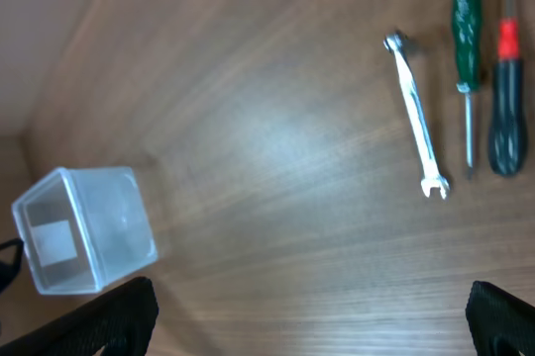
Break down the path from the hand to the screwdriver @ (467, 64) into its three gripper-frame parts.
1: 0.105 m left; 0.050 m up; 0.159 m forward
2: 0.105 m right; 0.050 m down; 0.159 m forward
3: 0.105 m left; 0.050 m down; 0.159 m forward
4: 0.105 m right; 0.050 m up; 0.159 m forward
4

